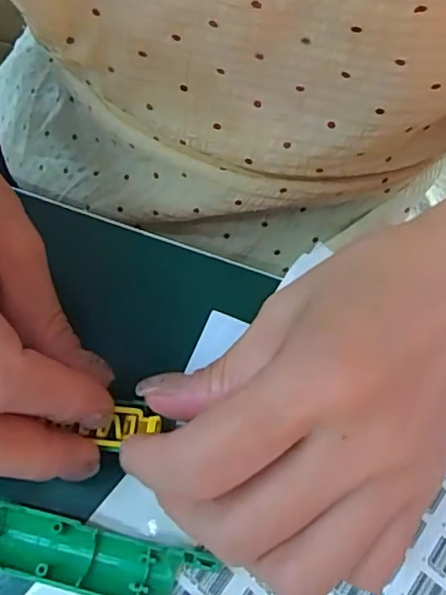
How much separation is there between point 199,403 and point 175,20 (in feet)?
0.421

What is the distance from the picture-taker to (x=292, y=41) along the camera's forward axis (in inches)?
6.98

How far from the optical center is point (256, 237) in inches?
11.89

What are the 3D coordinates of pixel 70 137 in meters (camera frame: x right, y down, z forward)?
(-0.089, -0.094, 0.316)

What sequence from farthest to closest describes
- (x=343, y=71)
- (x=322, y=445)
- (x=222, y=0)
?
(x=343, y=71)
(x=222, y=0)
(x=322, y=445)

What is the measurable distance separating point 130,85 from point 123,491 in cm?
15.8

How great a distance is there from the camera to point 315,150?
0.228 metres

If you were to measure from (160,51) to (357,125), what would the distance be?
8.1 centimetres

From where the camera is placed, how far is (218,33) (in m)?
0.181

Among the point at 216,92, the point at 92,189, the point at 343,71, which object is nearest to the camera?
the point at 343,71

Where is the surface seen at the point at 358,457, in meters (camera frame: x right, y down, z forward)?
(0.033, 0.039, 0.138)

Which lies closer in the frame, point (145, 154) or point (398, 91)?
point (398, 91)

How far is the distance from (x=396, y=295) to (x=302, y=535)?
0.067 meters

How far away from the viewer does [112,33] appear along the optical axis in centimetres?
19.9

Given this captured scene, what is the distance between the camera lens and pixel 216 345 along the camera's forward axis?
21.5 centimetres

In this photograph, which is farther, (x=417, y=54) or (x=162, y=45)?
(x=162, y=45)

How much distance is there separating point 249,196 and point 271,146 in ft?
0.118

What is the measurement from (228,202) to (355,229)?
76 millimetres

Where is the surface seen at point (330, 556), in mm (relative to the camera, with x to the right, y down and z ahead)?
(27, 65, 144)

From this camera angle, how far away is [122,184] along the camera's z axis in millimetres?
292

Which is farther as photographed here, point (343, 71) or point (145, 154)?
point (145, 154)

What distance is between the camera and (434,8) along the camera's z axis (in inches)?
5.54

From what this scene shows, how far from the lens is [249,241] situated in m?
0.303
